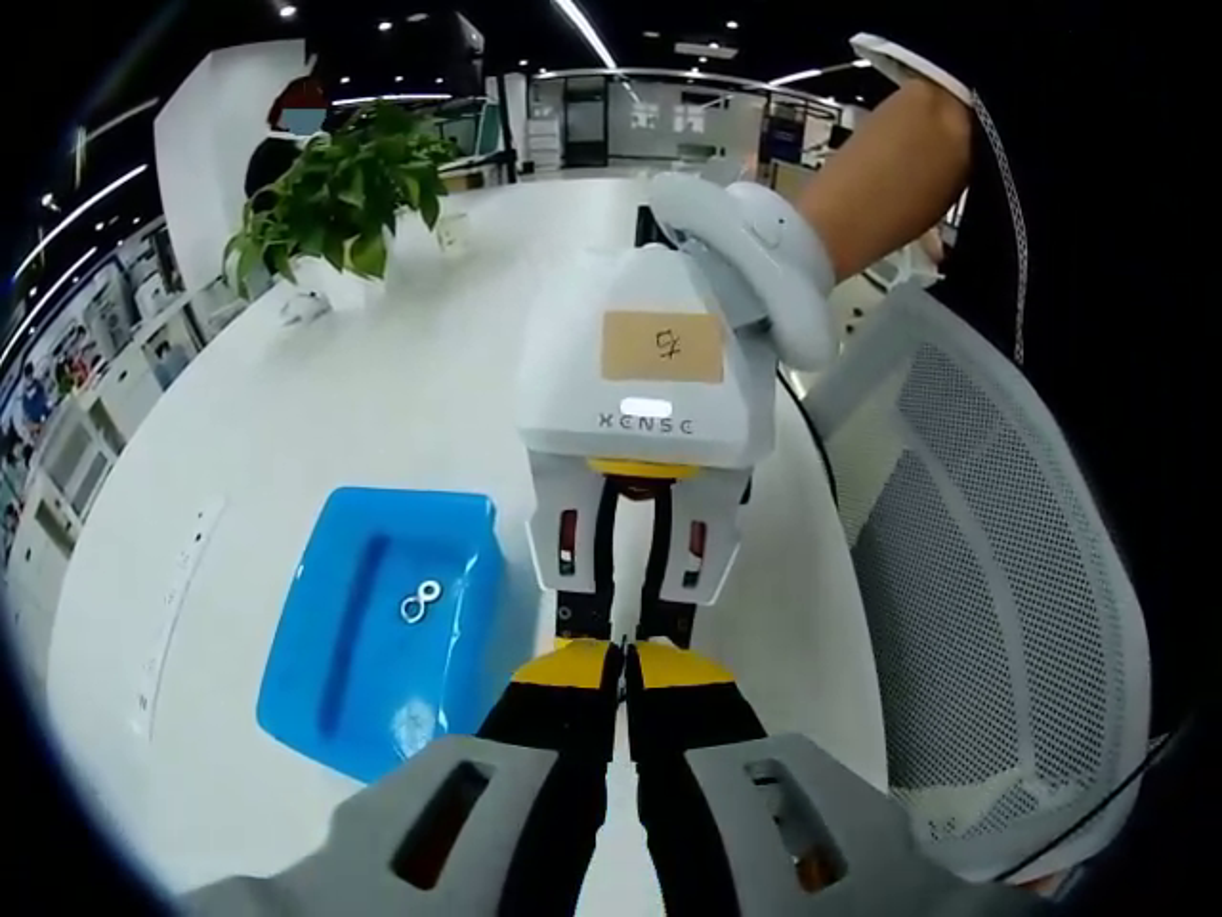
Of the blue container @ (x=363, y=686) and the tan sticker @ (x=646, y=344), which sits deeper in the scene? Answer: the blue container
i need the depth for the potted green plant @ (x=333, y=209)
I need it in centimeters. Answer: about 35.6 cm
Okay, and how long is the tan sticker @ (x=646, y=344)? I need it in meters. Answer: about 0.025 m
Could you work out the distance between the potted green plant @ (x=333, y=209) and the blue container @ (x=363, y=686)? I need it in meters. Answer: about 0.551 m
